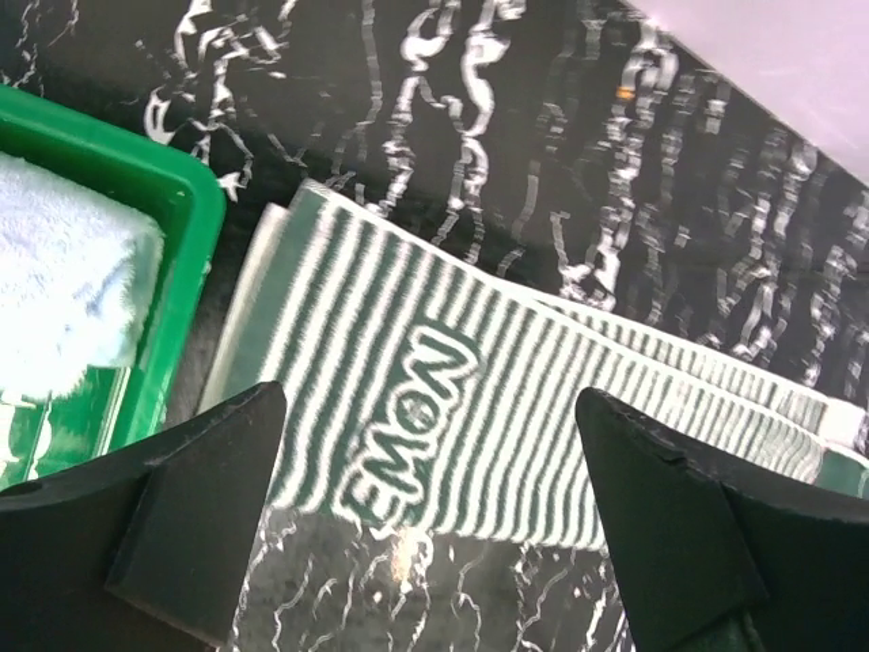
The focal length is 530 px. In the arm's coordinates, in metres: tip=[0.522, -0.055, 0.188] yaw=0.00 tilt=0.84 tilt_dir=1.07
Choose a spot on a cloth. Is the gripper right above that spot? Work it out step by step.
Cloth: at (79, 254)
Spot straight below the gripper: (291, 323)
Gap right in the picture ≈ -0.092 m
Gap up in the picture ≈ 0.039 m
Picture right, in the arm's axes = (cos(yaw), sin(yaw)) = (cos(0.00), sin(0.00)) = (1.000, 0.000)
Picture up, in the arm's axes = (-sin(yaw), cos(yaw)) = (0.000, 1.000)
Move = gap right × picture right + gap up × picture up = -0.092 × (1.000, 0.000) + 0.039 × (0.000, 1.000) = (-0.092, 0.039) m
New position = tip + move = (0.522, -0.055) + (-0.092, 0.039) = (0.430, -0.016) m
Length of the move = √((-0.092)² + 0.039²) = 0.100 m
Lined up (within 0.02 m)? 0.100 ≥ 0.02, so no
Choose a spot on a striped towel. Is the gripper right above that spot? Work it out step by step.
Striped towel: at (432, 376)
Spot straight below the gripper: (291, 323)
Gap right in the picture ≈ 0.090 m
Gap up in the picture ≈ -0.040 m
Picture right, in the arm's axes = (cos(yaw), sin(yaw)) = (cos(0.00), sin(0.00)) = (1.000, 0.000)
Picture up, in the arm's axes = (-sin(yaw), cos(yaw)) = (0.000, 1.000)
Move = gap right × picture right + gap up × picture up = 0.090 × (1.000, 0.000) + (-0.040) × (0.000, 1.000) = (0.090, -0.040) m
New position = tip + move = (0.522, -0.055) + (0.090, -0.040) = (0.612, -0.095) m
Length of the move = √(0.090² + (-0.040)²) = 0.098 m
Lined up (within 0.02 m)? 0.098 ≥ 0.02, so no
